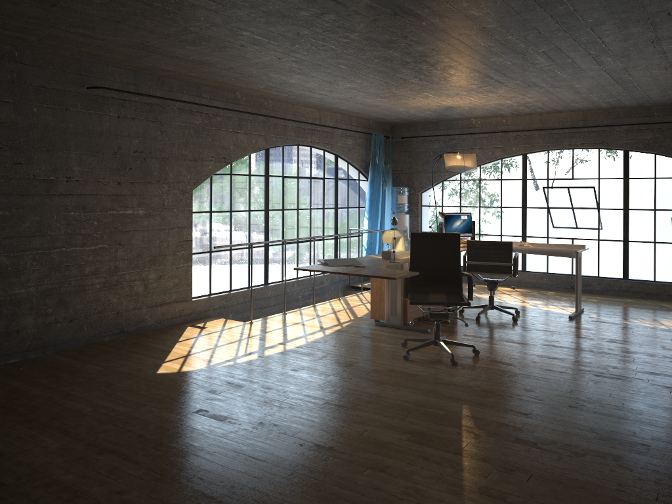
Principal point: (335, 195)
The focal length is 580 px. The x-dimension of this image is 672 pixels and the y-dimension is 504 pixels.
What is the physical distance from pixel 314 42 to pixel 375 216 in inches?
186

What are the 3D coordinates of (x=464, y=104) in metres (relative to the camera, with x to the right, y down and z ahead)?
(1.66, -1.18, 7.50)

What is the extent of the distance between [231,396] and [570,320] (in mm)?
4002

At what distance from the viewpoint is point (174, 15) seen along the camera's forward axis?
380cm

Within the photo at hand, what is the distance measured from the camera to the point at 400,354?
4873 millimetres

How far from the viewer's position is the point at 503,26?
158 inches

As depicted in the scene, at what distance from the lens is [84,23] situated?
4.00m

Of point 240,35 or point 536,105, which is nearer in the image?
point 240,35

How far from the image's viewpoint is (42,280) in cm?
481

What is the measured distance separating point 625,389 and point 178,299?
4.15 meters

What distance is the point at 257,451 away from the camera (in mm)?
3024

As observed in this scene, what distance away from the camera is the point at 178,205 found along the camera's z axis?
236 inches

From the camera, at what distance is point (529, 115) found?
27.7 feet

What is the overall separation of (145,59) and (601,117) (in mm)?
6000

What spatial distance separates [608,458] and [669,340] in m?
2.98

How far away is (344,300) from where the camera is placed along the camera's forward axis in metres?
7.36

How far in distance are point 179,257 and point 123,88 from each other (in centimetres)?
178

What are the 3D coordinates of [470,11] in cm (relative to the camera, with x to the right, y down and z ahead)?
(86, -117, 369)

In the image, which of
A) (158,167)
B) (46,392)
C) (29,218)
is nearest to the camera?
(46,392)

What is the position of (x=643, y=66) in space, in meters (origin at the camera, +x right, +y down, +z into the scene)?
(2.78, -1.17, 5.24)

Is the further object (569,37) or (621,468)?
(569,37)

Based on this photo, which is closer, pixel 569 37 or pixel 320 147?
pixel 569 37

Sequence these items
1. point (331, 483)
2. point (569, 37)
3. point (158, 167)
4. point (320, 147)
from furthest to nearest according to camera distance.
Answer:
point (320, 147) → point (158, 167) → point (569, 37) → point (331, 483)
